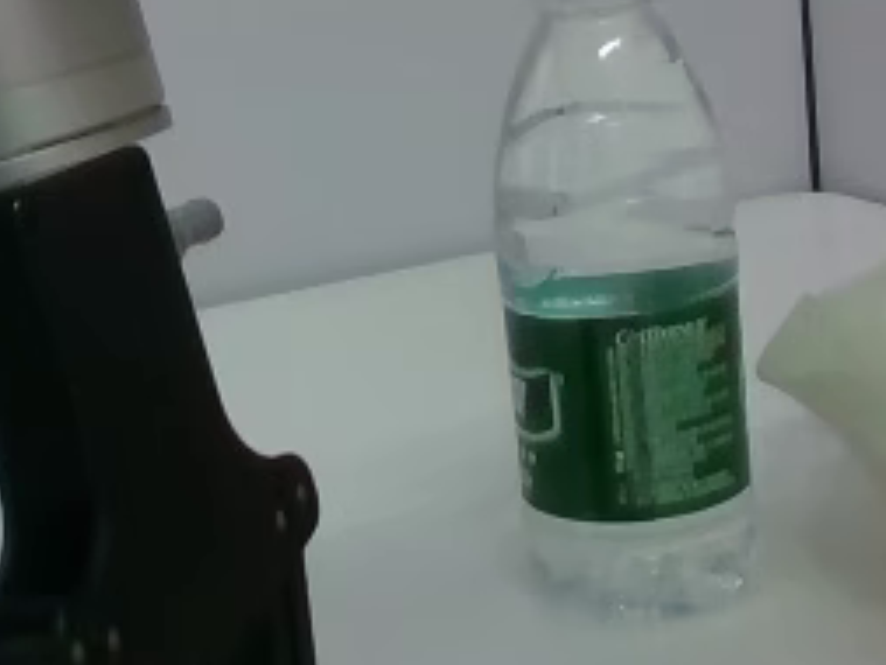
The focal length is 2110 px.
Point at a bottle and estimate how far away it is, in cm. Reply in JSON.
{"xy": [614, 215], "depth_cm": 51.0}
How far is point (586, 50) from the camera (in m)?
0.511
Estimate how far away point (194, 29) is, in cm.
89.6
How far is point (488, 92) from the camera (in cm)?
94.0
